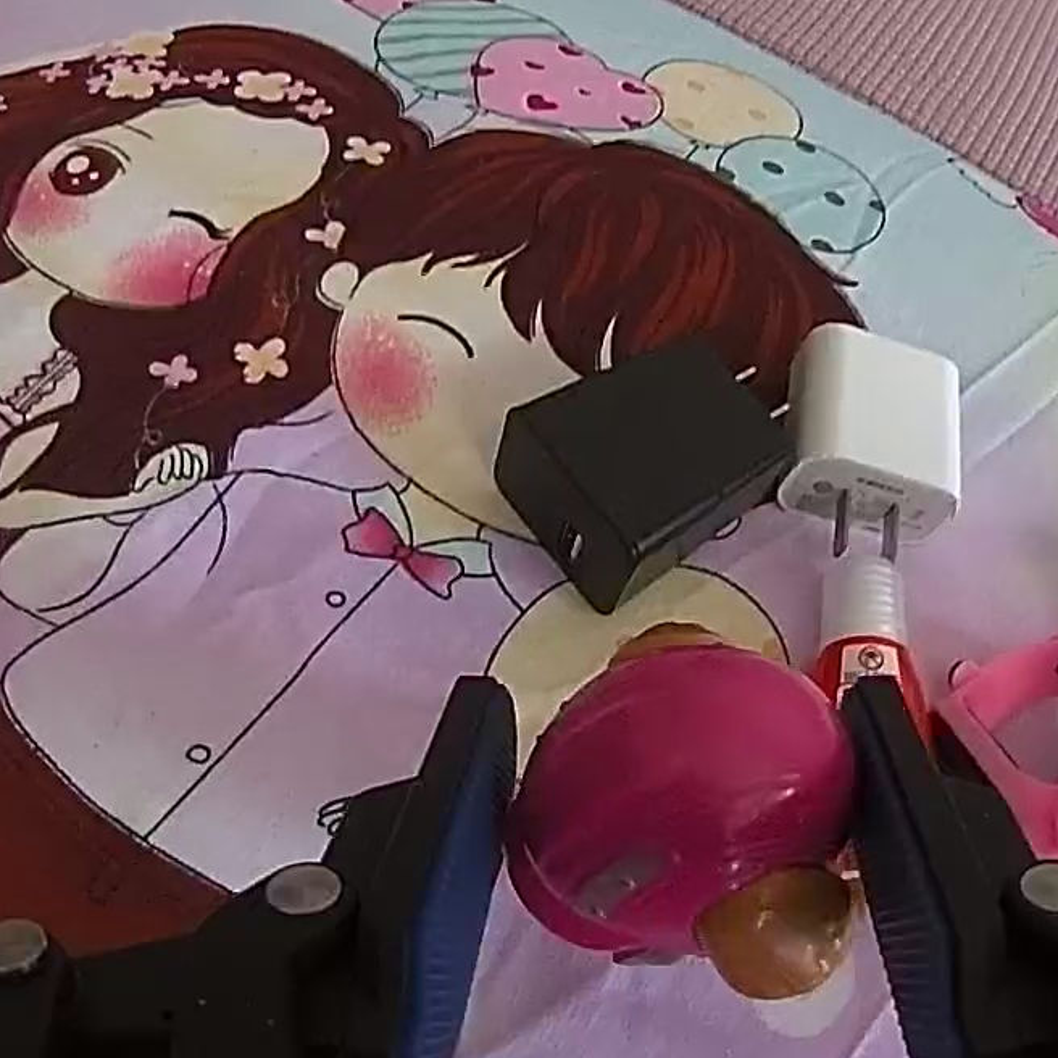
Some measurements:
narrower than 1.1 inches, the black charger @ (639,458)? no
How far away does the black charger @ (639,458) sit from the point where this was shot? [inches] about 8.0 inches
